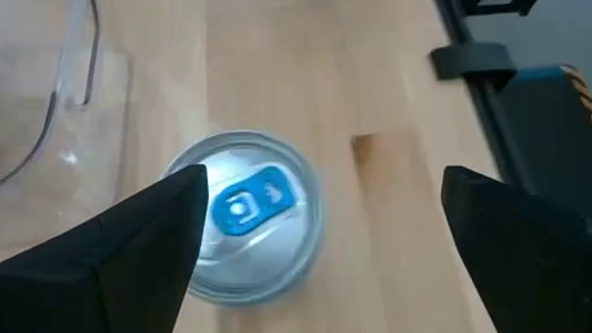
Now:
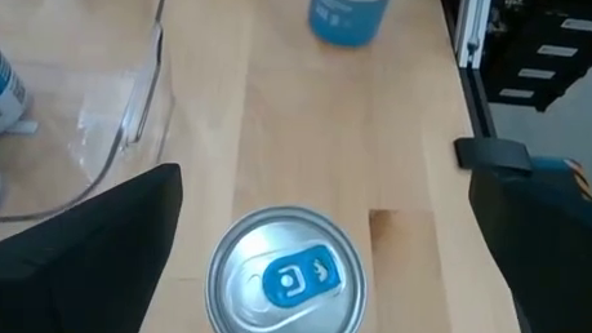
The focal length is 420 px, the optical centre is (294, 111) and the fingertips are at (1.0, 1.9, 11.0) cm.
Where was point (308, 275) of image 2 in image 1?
[261, 199]
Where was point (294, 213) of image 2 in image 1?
[240, 139]
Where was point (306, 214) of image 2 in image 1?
[253, 138]
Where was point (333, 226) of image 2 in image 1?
[284, 146]
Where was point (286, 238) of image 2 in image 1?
[234, 166]
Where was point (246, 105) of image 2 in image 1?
[209, 54]
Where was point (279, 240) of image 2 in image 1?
[226, 170]
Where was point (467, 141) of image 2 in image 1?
[443, 51]
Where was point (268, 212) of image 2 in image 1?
[212, 143]
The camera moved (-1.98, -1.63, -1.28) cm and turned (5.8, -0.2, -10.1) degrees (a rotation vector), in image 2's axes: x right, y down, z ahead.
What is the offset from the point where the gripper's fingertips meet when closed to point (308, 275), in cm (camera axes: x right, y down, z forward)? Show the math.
In image 1: (261, 199)
Lens distortion: small
Corrected for the turn = (261, 199) rotated by (-5.8, 0.2, 10.1) degrees = (243, 237)
Parallax in x = 243 − 308 = -65 px
Pixels from centre = 243 − 294 = -51 px
Depth = (focal length × move right − pixels from centre × move ahead) ÷ parallax = (420 × (-1.98) − (-51) × (-1.28)) ÷ (-65) = (-831.6 − 65.28) ÷ (-65) = -896.88 ÷ (-65) = 13.8 cm
Right of the camera = (x − centre x) × depth ÷ focal length = (308 − 294) × 13.8 ÷ 420 = 0.5 cm
Down from the camera = (y − centre y) × depth ÷ focal length = (275 − 111) × 13.8 ÷ 420 = 5.4 cm
From the fingertips = (right, down, depth) − fingertips = (0.5, 5.4, 13.8) − (1.0, 1.9, 11.0) = (-0.5, 3.5, 2.8) cm
Between the fingers? no
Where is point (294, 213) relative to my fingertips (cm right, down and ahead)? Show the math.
In image 1: (240, 139)
Lens distortion: small
Corrected for the turn = (240, 139) rotated by (-5.8, 0.2, 10.1) degrees = (233, 172)
Parallax in x = 233 − 294 = -61 px
Pixels from centre = 233 − 294 = -61 px
Depth = (focal length × move right − pixels from centre × move ahead) ÷ parallax = (420 × (-1.98) − (-61) × (-1.28)) ÷ (-61) = (-831.6 − 78.08) ÷ (-61) = -909.68 ÷ (-61) = 14.9 cm
Right of the camera = (x − centre x) × depth ÷ focal length = (294 − 294) × 14.9 ÷ 420 = 0.0 cm
Down from the camera = (y − centre y) × depth ÷ focal length = (213 − 111) × 14.9 ÷ 420 = 3.6 cm
From the fingertips = (right, down, depth) − fingertips = (0.0, 3.6, 14.9) − (1.0, 1.9, 11.0) = (-1.0, 1.7, 3.9) cm
Between the fingers? no
